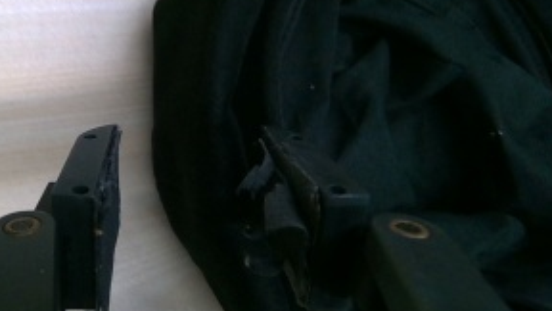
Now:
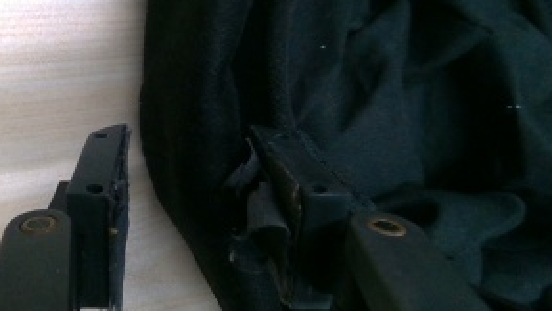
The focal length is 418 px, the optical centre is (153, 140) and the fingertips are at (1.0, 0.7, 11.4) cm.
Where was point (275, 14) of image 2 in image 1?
[266, 60]
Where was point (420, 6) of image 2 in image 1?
[397, 48]
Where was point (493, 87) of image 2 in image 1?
[476, 116]
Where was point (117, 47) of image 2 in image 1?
[129, 97]
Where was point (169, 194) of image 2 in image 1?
[185, 223]
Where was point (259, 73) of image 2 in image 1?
[254, 113]
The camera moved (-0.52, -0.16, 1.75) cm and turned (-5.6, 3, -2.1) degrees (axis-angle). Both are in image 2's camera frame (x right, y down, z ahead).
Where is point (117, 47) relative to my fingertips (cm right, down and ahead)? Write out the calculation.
Same point in image 1: (129, 97)
Lens distortion: small
Corrected for the turn = (129, 97) rotated by (5.6, -3, 2.1) degrees = (109, 54)
Disparity in x = 109 - 117 = -8 px, too small to triangulate
Estimated depth ≈ 14.3 cm
Right of the camera = (x - centre x) * depth / focal length = (117 - 153) * 14.3 / 418 = -1.2 cm
Down from the camera = (y - centre y) * depth / focal length = (47 - 140) * 14.3 / 418 = -3.2 cm
From the fingertips = (right, down, depth) - fingertips = (-1.2, -3.2, 14.3) - (1.0, 0.7, 11.4) = (-2.2, -3.9, 2.9) cm
If I closed now, would that point be between the fingertips? no
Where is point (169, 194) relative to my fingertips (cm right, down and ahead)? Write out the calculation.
Same point in image 1: (185, 223)
Lens distortion: small
Corrected for the turn = (185, 223) rotated by (5.6, -3, 2.1) degrees = (160, 182)
Disparity in y = 182 - 194 = -12 px
Pixels from centre = 182 - 140 = 42 px
Depth = (focal length * move down - pixels from centre * move ahead) / disparity = (418 * (-0.16) - 42 * 1.75) / (-12) = (-66.88 - 73.5) / (-12) = -140.38 / (-12) = 11.7 cm
Right of the camera = (x - centre x) * depth / focal length = (169 - 153) * 11.7 / 418 = 0.4 cm
Down from the camera = (y - centre y) * depth / focal length = (194 - 140) * 11.7 / 418 = 1.5 cm
From the fingertips = (right, down, depth) - fingertips = (0.4, 1.5, 11.7) - (1.0, 0.7, 11.4) = (-0.6, 0.8, 0.3) cm
If I closed now, would that point be between the fingertips? yes
